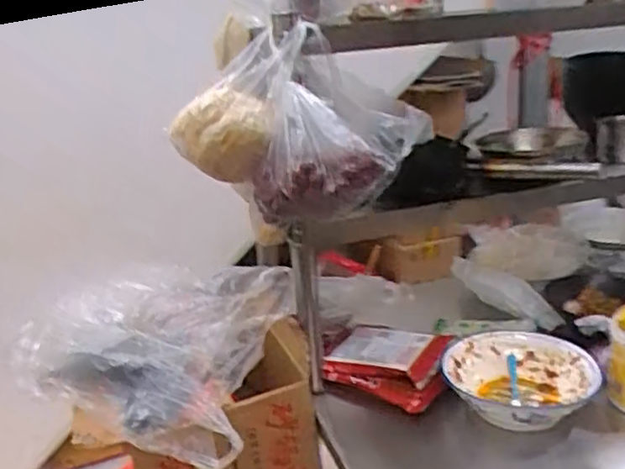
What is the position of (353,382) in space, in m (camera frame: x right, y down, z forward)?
(0.067, 0.242, 1.069)

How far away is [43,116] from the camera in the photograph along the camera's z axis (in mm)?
1021

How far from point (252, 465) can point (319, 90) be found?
571 millimetres

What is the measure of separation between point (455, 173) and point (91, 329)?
2.003ft

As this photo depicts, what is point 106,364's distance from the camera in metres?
0.896

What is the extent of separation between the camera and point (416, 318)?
120.4 centimetres

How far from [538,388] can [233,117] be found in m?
0.641

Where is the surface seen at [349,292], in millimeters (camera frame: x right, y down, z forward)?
(67, 107, 1199)

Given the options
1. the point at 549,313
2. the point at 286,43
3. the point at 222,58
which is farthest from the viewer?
the point at 549,313

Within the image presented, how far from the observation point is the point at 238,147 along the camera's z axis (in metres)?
0.815

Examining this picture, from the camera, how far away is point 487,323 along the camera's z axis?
118.5 cm

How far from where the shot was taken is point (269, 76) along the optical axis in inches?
30.86

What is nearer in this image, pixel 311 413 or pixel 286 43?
pixel 286 43

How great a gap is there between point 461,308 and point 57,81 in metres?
0.798

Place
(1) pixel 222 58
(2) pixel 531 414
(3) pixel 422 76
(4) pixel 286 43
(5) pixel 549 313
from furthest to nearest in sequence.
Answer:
1. (3) pixel 422 76
2. (5) pixel 549 313
3. (1) pixel 222 58
4. (2) pixel 531 414
5. (4) pixel 286 43

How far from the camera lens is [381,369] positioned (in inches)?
41.58

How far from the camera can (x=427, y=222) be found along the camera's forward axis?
103.4 centimetres

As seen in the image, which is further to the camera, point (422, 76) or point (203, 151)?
point (422, 76)

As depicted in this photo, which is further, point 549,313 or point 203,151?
point 549,313

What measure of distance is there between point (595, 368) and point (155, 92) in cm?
74.6

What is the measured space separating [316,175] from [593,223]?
0.920 meters

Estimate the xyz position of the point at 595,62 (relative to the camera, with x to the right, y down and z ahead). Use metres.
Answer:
(0.529, -0.321, 1.218)

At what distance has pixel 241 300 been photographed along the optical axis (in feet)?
3.460
